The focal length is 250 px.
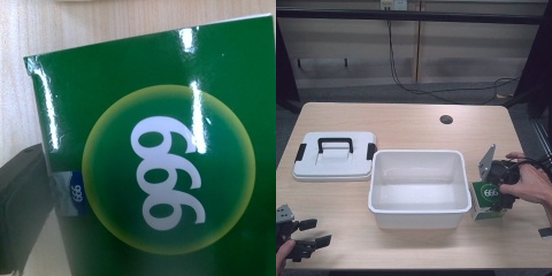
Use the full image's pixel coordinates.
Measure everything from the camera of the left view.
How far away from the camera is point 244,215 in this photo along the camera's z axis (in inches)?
3.13

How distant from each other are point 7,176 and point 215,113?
0.209 ft

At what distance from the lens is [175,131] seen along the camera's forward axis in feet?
0.25

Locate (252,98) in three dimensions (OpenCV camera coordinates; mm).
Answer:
(34, -12, 74)

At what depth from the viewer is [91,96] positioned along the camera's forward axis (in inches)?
3.07

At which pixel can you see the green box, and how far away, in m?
(169,173), 0.079 m

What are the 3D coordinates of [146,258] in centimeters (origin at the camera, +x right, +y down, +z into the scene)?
(0.3, 4.1, 8.5)

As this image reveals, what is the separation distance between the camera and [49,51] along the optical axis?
15.3cm

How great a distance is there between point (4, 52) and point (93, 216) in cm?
12.7

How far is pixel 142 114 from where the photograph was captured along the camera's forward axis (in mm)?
77

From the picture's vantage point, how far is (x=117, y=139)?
79 millimetres

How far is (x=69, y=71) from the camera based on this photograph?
7.7 cm

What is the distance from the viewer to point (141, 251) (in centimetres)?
8.4

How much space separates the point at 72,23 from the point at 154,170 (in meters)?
0.11
